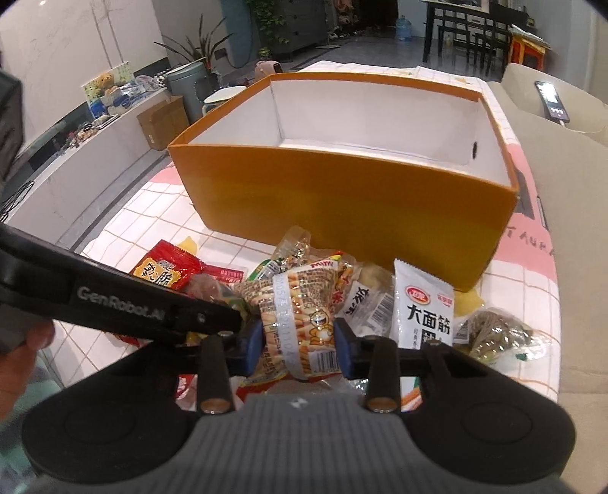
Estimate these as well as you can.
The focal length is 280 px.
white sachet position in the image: <423, 304>
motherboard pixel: not visible
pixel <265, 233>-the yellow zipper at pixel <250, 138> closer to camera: no yellow zipper in view
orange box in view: yes
